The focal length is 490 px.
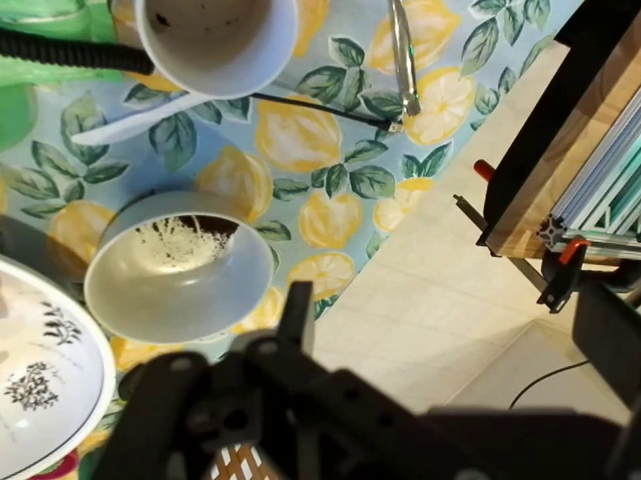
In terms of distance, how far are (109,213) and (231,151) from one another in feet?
0.360

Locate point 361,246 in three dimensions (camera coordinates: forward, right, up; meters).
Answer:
(0.538, 0.046, -0.007)

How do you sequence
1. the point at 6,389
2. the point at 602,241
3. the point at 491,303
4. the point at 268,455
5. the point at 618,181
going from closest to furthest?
the point at 268,455, the point at 6,389, the point at 618,181, the point at 602,241, the point at 491,303

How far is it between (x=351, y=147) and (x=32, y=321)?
317 mm

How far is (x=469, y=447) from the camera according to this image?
81 mm

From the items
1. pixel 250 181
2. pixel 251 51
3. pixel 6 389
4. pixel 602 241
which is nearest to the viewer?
pixel 251 51

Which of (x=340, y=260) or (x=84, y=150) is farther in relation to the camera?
(x=340, y=260)

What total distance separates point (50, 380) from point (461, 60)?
0.482 metres

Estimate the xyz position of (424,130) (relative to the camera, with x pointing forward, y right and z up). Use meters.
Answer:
(0.466, 0.101, 0.106)

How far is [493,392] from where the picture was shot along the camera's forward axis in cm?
251.4

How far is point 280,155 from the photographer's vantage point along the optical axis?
43.2cm

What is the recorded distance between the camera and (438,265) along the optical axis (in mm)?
1789

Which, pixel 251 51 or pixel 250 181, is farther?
pixel 250 181

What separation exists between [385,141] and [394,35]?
3.86 inches

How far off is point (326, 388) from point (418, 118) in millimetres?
399

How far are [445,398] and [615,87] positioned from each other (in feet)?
7.574

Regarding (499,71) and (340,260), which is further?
(340,260)

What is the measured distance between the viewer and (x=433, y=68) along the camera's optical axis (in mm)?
427

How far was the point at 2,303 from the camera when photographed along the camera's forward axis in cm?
42.4

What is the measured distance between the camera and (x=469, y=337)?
2.219 metres

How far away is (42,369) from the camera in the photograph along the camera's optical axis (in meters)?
0.475

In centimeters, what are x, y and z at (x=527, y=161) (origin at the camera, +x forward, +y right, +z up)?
(60.1, 26.0, 9.9)

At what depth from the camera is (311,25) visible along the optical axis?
36.9 cm
